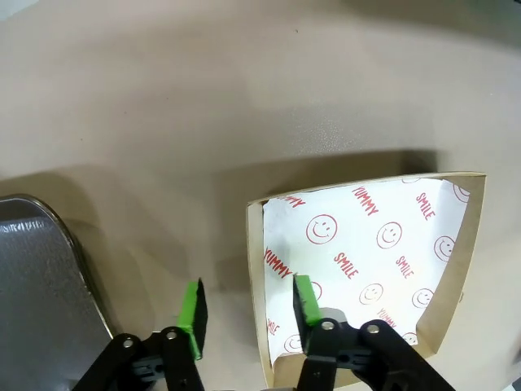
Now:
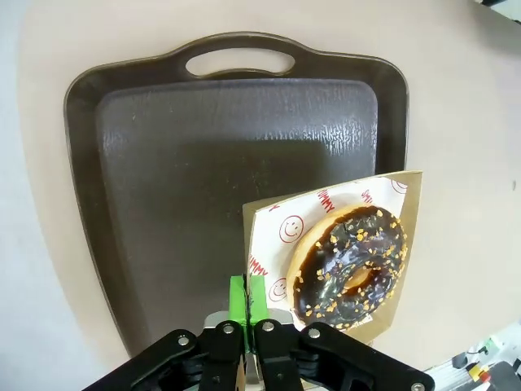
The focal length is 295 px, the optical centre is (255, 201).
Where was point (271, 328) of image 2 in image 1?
on the gripper
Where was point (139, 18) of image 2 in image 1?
out of view
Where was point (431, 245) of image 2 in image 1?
out of view
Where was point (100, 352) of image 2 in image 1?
out of view
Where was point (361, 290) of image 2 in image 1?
out of view
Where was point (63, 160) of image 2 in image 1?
out of view
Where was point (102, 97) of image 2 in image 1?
out of view
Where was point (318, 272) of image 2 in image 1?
out of view
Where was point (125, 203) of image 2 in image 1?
out of view
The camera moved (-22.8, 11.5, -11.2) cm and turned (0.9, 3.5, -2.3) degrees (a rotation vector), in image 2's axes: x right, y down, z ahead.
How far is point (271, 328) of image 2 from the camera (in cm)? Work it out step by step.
Match in image 1: it moves with the camera, so can't triangulate
Depth by eye ≈ 9.9 cm
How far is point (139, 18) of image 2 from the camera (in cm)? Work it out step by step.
Match in image 1: out of view, so can't triangulate
Depth by eye ≈ 20.2 cm
